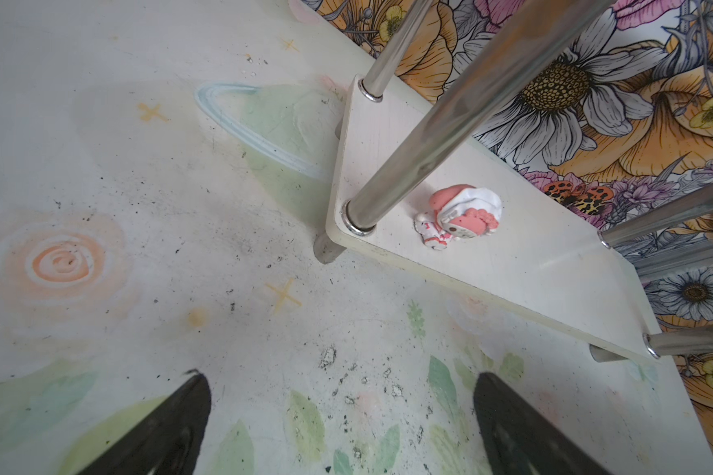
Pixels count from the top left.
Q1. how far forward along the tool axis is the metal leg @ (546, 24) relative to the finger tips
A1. 2.2in

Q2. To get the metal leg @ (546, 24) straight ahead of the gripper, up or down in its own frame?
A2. up

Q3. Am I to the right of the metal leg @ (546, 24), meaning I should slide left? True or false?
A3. false

